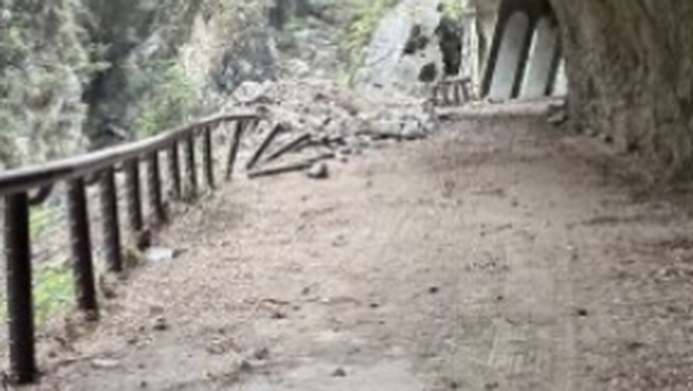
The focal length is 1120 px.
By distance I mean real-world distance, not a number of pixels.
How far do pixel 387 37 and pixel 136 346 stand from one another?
38838 millimetres

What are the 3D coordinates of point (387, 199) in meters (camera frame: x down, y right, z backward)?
(0.03, 0.44, -12.42)

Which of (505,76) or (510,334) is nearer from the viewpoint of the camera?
(510,334)

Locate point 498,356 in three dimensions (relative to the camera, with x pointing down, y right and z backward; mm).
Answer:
(760, 719, -5458)

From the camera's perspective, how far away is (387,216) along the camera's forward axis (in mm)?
11002

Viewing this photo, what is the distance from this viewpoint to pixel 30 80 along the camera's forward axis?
3395cm

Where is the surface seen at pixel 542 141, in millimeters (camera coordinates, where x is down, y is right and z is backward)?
(-928, 3278, -19103)

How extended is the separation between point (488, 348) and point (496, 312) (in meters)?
0.83

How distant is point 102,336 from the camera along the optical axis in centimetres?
619

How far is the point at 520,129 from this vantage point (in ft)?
71.6

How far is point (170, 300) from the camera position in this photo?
7189 mm

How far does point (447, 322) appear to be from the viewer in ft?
20.4

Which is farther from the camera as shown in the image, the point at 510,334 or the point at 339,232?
the point at 339,232

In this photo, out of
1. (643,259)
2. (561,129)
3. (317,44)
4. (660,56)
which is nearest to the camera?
(643,259)

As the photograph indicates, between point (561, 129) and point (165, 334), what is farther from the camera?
point (561, 129)

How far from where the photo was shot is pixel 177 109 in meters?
37.8

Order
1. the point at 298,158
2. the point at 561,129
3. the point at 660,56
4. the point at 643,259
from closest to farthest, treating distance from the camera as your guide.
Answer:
1. the point at 643,259
2. the point at 660,56
3. the point at 298,158
4. the point at 561,129

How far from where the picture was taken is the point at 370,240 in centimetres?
948

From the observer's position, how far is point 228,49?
45685 millimetres

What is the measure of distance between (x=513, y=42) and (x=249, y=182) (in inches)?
797

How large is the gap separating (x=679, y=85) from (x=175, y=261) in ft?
20.9

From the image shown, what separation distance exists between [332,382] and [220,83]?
39.8 meters

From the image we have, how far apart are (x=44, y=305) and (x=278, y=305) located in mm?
1651
